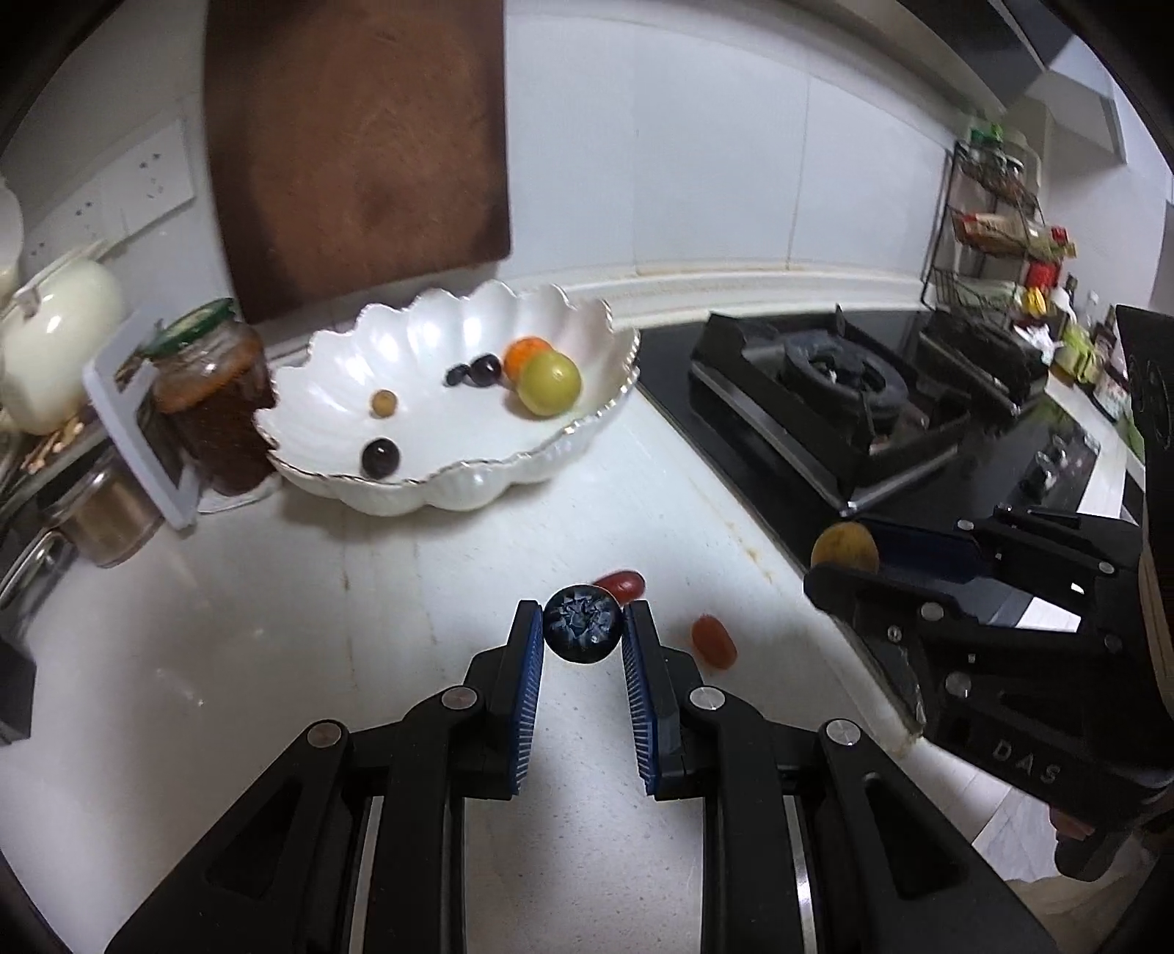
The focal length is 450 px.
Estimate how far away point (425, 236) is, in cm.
33.6
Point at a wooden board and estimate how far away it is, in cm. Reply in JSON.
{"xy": [360, 140], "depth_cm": 25.1}
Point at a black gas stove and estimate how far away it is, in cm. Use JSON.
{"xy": [844, 382], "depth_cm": 32.6}
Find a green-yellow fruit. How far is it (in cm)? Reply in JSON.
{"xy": [549, 382], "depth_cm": 31.3}
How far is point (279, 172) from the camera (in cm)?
23.6
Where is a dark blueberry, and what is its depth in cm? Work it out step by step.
Pixel: (584, 633)
Opposite edges: (583, 585), (583, 664)
Apparent size = 664 − 585 = 79 px
Physical size ≈ 2.2 cm
Distance from the camera = focal length × physical size ÷ apparent size = 450 × 2.2 ÷ 79 = 12.5 cm
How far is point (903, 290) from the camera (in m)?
0.638
